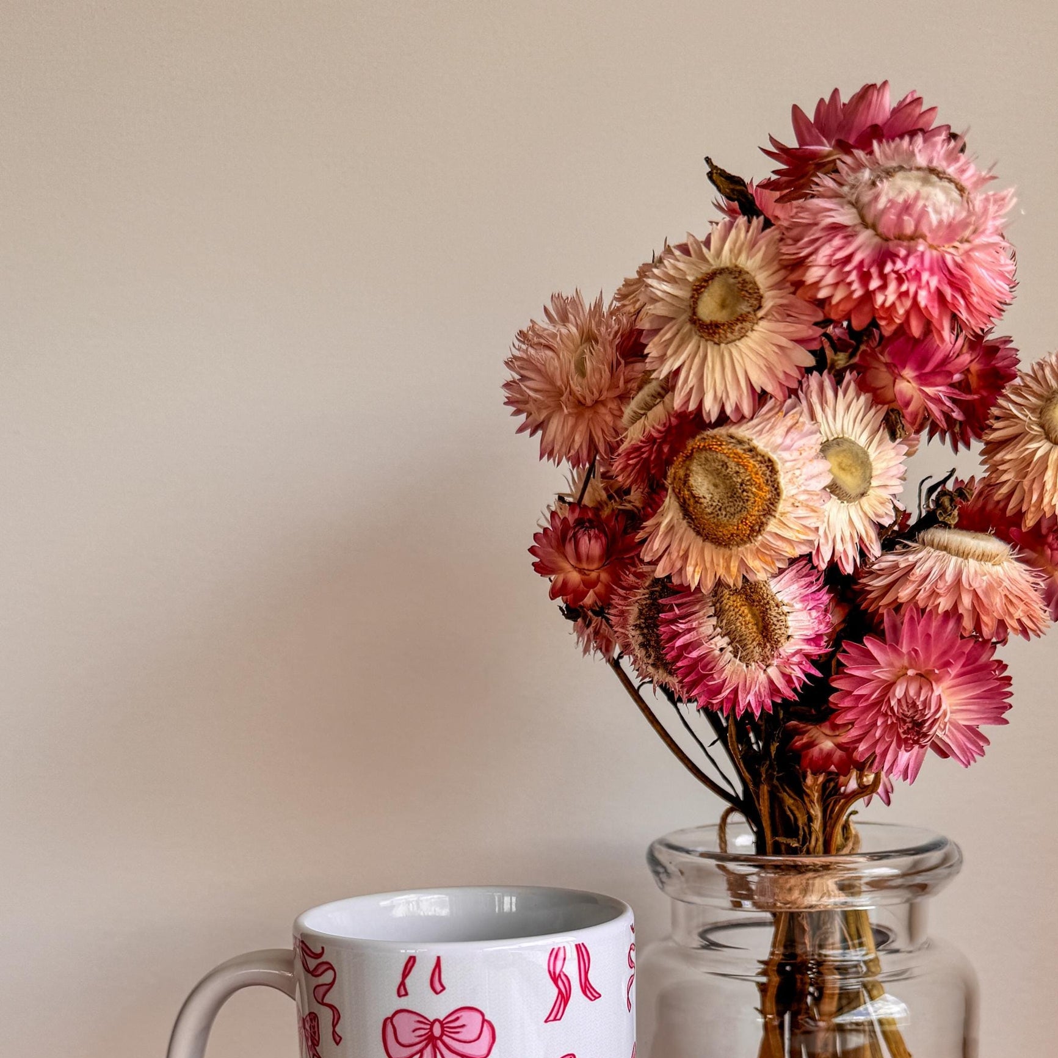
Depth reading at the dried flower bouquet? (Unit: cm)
47.5 centimetres
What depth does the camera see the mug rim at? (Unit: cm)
47.3 centimetres
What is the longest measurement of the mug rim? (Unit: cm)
8.4 centimetres
